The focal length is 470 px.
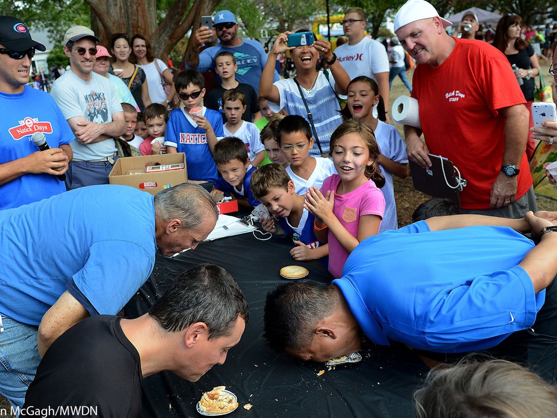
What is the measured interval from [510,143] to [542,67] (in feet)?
69.5

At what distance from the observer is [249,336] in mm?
2400

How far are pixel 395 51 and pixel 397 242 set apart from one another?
11658 millimetres

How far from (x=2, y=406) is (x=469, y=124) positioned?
11.1ft

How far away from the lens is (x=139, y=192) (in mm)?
2167

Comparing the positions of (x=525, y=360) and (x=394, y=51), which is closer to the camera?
(x=525, y=360)

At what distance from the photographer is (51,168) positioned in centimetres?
293

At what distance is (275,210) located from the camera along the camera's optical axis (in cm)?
338

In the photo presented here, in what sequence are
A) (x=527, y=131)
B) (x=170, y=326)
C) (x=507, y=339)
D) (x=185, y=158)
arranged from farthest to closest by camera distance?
(x=185, y=158)
(x=527, y=131)
(x=507, y=339)
(x=170, y=326)

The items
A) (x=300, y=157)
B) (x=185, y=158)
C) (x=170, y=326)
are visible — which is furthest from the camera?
(x=185, y=158)

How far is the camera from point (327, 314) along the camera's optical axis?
2.00 metres

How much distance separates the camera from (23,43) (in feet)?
9.66

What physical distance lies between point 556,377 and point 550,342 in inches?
7.6

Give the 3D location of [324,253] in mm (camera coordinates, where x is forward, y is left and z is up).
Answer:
(3145, -307, -293)

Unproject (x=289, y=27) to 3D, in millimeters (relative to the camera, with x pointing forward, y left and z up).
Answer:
(41265, -971, 15754)

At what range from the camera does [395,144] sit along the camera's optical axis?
3872mm

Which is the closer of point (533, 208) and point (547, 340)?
point (547, 340)

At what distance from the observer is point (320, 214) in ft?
9.02

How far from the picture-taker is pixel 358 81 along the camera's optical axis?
4030 mm

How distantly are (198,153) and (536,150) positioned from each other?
9.97 feet

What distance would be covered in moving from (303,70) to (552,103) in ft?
8.89

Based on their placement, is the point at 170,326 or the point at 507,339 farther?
the point at 507,339

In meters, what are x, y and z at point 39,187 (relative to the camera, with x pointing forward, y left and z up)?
(2.98, 1.49, 0.13)
